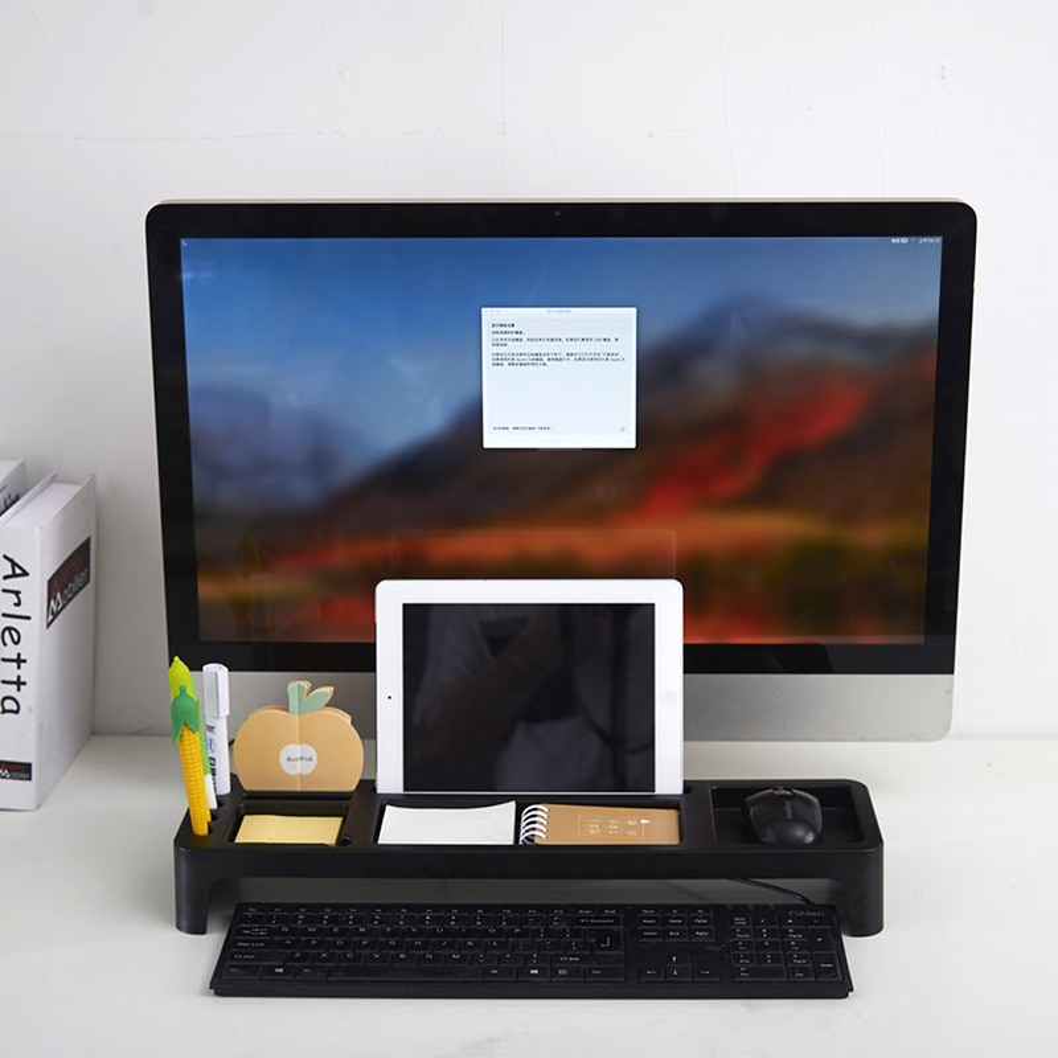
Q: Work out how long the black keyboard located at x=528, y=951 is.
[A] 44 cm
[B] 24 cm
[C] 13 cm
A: A
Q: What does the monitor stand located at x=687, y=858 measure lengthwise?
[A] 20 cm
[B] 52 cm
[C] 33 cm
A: B
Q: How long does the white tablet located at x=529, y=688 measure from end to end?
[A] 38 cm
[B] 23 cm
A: B
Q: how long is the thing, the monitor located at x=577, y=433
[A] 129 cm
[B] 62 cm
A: B
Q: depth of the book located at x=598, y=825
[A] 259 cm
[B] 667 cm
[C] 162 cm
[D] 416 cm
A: C
